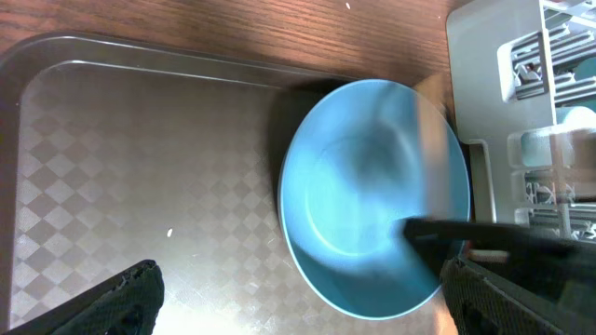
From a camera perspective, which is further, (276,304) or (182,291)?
(276,304)

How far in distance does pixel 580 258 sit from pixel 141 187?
0.877ft

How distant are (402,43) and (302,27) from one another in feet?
0.419

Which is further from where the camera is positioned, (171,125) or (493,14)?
(493,14)

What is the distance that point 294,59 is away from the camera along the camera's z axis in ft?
0.937

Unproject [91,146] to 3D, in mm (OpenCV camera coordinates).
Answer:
(-148, -15, 212)

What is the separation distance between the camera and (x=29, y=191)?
196mm

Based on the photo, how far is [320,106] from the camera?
9.34 inches

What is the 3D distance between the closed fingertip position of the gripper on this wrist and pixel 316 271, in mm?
173

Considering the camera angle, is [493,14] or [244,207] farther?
[493,14]

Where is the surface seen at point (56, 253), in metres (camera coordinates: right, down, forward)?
(-0.163, 0.057, 0.200)

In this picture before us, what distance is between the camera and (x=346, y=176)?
0.296 metres

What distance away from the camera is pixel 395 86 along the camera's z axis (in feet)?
0.895

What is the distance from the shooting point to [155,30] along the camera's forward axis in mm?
236

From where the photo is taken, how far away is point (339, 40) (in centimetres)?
30.9

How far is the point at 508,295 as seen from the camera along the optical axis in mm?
70

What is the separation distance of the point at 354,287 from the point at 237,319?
4.18 inches

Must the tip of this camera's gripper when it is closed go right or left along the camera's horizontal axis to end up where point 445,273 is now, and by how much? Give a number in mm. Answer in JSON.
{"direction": "right", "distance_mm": 46}

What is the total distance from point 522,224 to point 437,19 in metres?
0.259

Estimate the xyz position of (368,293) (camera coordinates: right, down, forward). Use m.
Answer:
(0.061, 0.114, 0.273)

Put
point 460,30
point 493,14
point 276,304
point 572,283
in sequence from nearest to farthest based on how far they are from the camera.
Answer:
1. point 572,283
2. point 276,304
3. point 493,14
4. point 460,30

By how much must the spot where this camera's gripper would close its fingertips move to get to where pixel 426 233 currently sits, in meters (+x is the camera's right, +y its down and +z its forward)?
(0.083, 0.009, 0.102)

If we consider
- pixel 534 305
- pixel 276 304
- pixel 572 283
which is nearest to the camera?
pixel 534 305

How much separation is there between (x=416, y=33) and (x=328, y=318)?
0.328 m

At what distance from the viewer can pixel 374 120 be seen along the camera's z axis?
30.3cm

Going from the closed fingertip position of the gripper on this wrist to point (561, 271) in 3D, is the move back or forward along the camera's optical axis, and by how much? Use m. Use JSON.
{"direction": "forward", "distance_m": 0.047}

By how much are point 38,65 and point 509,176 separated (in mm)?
424
